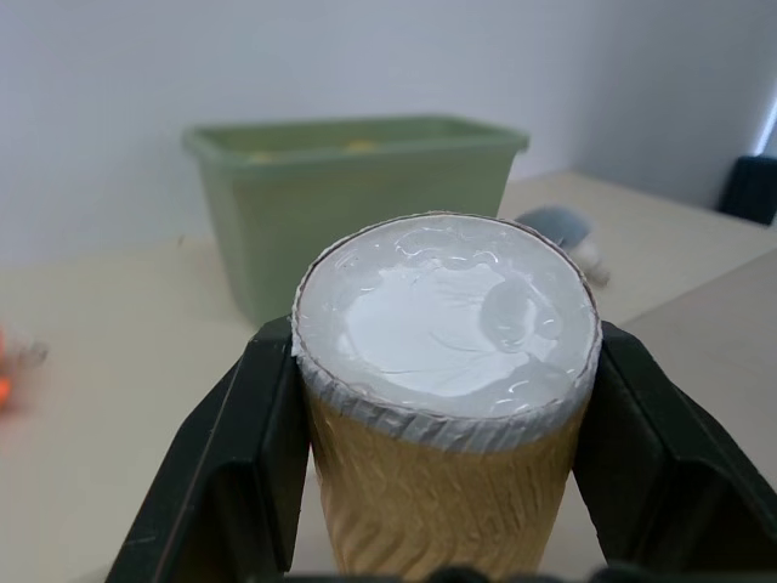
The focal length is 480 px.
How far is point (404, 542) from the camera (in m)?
0.073
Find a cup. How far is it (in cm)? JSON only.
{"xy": [446, 328], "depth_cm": 7.6}
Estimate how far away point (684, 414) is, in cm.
6.3
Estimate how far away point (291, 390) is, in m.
0.072
